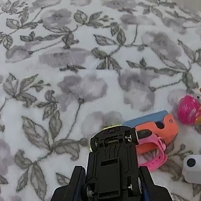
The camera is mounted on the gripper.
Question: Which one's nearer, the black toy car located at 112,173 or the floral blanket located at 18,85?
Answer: The black toy car

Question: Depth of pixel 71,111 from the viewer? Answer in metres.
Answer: Around 0.246 m

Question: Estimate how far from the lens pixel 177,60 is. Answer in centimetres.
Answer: Around 29.5 cm

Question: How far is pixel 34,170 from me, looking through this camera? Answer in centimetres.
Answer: Around 20.6 cm

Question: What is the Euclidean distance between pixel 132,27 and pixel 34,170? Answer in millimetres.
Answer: Around 290 mm

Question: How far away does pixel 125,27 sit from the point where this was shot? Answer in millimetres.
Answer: Around 332 mm

